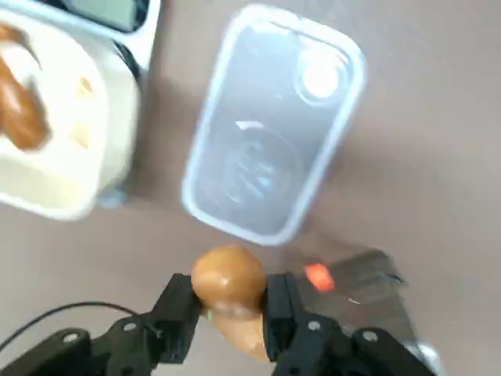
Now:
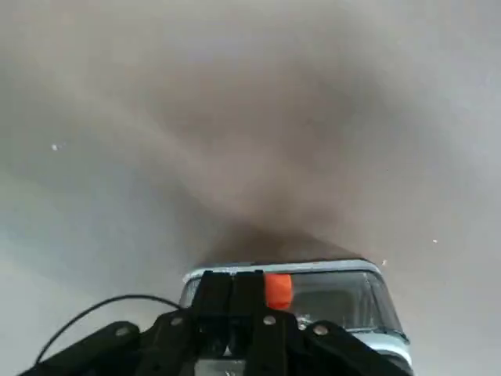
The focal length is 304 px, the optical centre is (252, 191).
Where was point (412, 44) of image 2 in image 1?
[394, 240]
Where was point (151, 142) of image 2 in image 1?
hidden
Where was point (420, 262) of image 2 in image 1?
[453, 335]
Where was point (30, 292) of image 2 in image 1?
out of view
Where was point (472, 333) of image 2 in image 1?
out of view
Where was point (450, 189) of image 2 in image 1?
[447, 293]
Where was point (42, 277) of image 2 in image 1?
out of view
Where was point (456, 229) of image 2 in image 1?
[464, 313]
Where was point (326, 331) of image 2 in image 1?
on the gripper
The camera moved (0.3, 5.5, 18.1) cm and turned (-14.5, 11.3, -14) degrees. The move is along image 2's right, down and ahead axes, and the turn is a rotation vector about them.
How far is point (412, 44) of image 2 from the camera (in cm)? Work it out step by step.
Match in image 1: (394, 240)
Lens distortion: small
With the camera's turn undone = (394, 240) rotated by (14.5, -11.3, 14) degrees = (319, 186)
Disparity in y = 186 − 44 = 142 px
Pixels from centre = 186 − 191 = -5 px
Depth = (focal length × move down − pixels from centre × move ahead) / disparity = (304 × 5.5 − (-5) × 18.1) / 142 = (1672 − (-90.5)) / 142 = 1762.5 / 142 = 12.4 cm
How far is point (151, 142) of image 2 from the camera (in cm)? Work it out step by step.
Match in image 1: hidden, so can't triangulate
Estimated depth ≈ 15.6 cm
